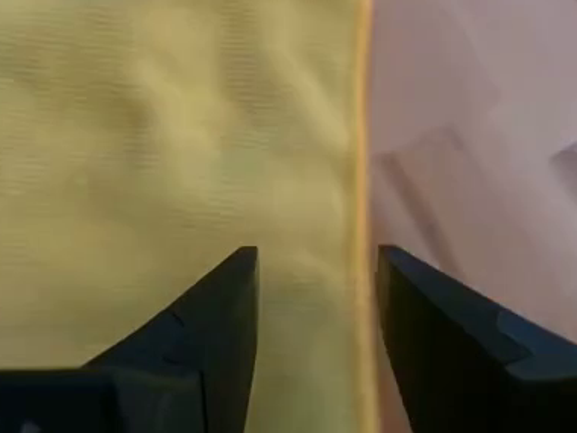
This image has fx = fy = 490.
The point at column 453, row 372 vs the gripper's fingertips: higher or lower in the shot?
lower
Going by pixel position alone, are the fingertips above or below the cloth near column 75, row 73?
below
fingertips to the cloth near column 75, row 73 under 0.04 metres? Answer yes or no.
no
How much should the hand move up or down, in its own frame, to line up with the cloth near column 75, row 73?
0.037 metres up
